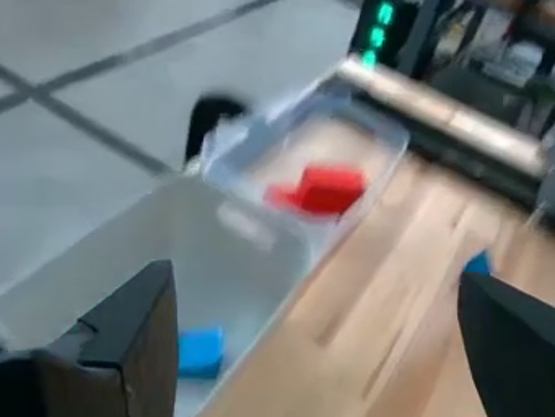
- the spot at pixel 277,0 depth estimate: 329.3 centimetres.
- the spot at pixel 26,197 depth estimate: 167.1 centimetres.
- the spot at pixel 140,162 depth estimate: 190.7 centimetres.
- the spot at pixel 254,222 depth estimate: 42.2 centimetres.
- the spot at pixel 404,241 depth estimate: 55.4 centimetres.
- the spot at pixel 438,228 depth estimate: 58.2 centimetres.
